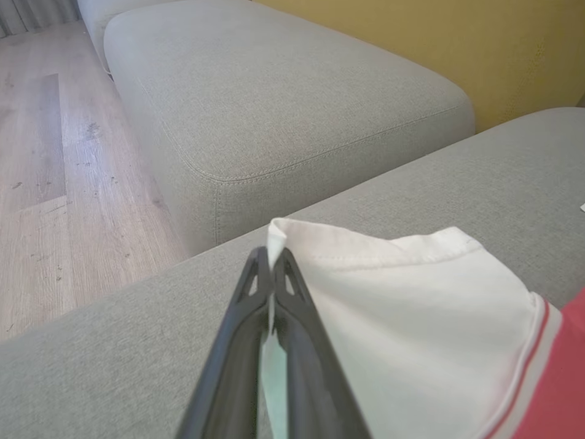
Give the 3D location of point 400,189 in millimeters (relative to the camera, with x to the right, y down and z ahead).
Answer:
(114, -31, 328)

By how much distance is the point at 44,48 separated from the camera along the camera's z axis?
75.70 inches

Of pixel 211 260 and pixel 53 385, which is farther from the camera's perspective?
pixel 211 260

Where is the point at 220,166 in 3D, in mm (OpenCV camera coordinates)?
(-96, -71, 400)

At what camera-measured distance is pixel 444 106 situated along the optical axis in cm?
53.4

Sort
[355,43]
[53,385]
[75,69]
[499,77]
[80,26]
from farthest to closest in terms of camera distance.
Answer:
[80,26]
[75,69]
[355,43]
[499,77]
[53,385]

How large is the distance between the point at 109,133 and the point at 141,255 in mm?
680

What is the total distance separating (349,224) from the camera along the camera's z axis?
286mm

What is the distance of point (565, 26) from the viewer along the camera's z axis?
0.498m

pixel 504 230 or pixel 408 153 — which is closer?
pixel 504 230

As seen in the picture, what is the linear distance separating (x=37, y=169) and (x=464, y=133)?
1236 millimetres

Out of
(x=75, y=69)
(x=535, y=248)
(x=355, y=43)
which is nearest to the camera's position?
(x=535, y=248)

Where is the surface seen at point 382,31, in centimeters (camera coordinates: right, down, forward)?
(21.5, -45.2, 74.7)

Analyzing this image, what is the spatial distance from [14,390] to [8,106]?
173.2 centimetres

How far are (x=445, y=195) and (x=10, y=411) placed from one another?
15.19 inches

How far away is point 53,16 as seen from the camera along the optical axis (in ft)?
7.693

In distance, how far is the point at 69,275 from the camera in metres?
0.657

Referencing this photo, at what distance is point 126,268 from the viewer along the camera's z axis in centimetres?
67.6

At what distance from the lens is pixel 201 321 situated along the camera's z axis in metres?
0.208

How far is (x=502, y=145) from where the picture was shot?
15.41 inches

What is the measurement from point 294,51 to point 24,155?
41.70 inches

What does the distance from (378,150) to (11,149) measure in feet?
4.343

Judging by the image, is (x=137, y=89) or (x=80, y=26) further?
(x=80, y=26)
